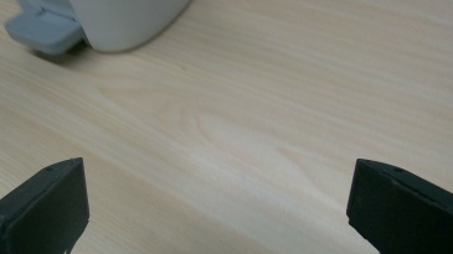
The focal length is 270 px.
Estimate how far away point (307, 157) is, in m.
0.197
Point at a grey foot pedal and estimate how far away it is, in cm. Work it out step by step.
Location: (46, 30)
Endpoints: (9, 21), (80, 41)
Apparent span = sqrt((80 - 9)**2 + (41 - 21)**2) = 74 px
Actual span ~ 6.9 cm
Depth = focal length * actual span / apparent span = 270 * 6.9 / 74 = 25.2 cm
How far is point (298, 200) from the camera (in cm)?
18.1
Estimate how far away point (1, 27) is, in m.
0.291
